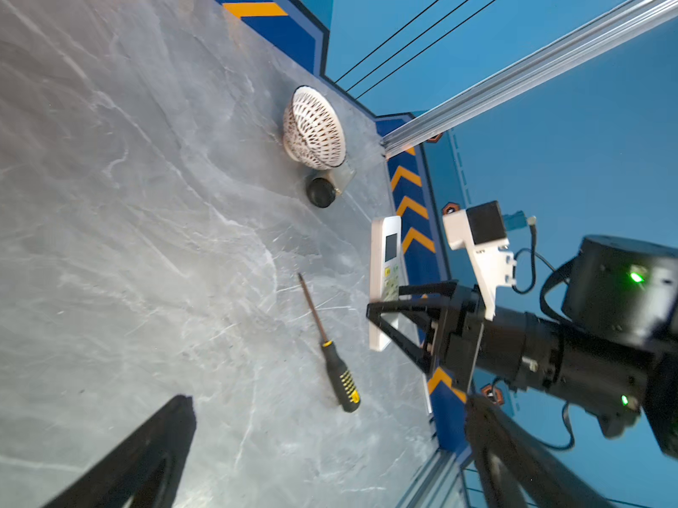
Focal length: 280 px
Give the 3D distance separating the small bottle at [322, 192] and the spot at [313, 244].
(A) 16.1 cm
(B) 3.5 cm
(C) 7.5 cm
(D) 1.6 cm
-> C
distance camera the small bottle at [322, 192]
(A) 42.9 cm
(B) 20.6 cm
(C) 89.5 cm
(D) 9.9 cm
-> A
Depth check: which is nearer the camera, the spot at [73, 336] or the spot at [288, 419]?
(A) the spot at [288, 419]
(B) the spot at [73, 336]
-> B
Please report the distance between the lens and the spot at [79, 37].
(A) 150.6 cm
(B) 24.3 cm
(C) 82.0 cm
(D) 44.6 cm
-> B
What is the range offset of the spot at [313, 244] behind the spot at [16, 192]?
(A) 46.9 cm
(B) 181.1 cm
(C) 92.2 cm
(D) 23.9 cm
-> D
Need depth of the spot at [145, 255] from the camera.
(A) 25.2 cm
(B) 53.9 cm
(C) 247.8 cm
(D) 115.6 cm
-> A
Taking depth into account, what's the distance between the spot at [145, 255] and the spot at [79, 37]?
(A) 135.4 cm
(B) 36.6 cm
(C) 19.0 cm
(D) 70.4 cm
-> C
